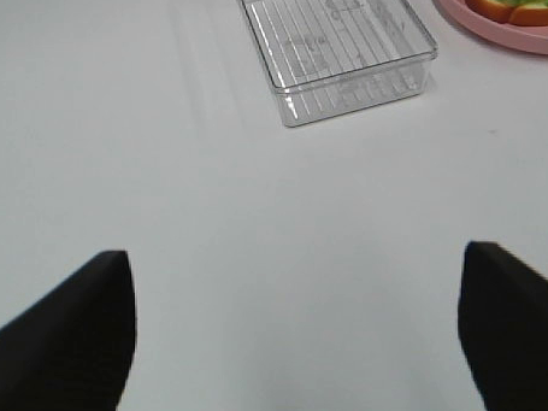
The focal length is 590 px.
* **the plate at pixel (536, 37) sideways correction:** 21 cm to the right.
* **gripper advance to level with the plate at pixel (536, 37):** 39 cm.
